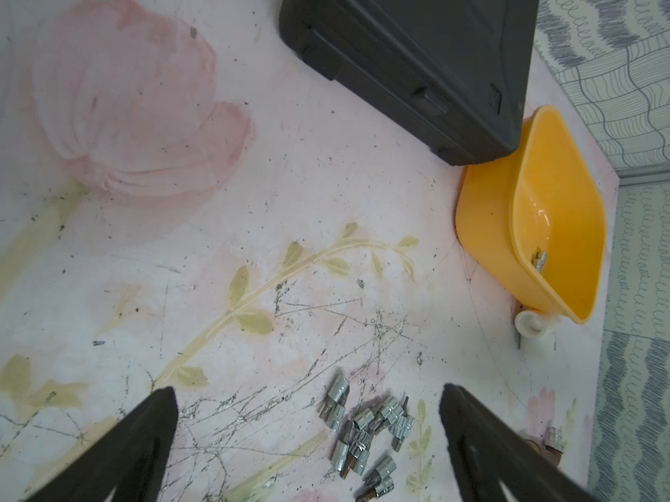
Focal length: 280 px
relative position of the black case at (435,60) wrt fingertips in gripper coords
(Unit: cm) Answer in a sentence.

Relative to the jaws and in their own frame, the black case is 8.7 centimeters to the right, 10.7 centimeters up and 16.3 centimeters forward.

